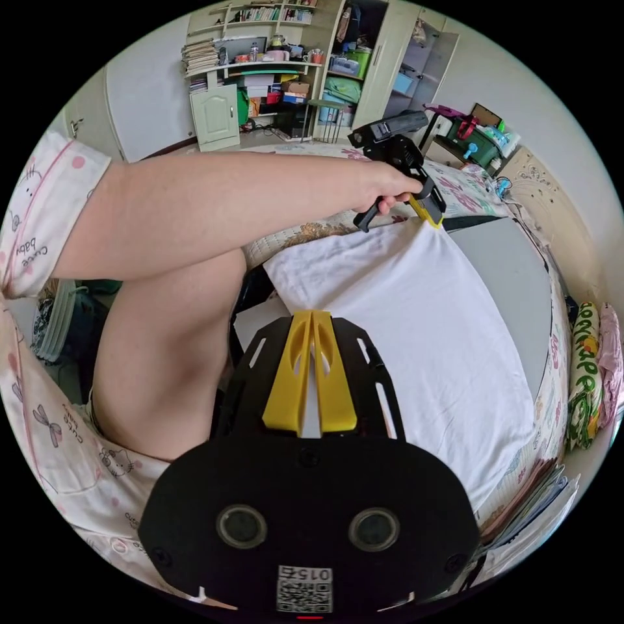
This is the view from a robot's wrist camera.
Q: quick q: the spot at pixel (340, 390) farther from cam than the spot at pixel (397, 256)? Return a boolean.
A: false
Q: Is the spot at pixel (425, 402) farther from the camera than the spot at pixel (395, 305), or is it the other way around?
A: spot at pixel (395, 305)
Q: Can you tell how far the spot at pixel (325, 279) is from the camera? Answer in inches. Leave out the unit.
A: 9.3
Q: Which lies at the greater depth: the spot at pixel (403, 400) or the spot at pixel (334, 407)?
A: spot at pixel (403, 400)
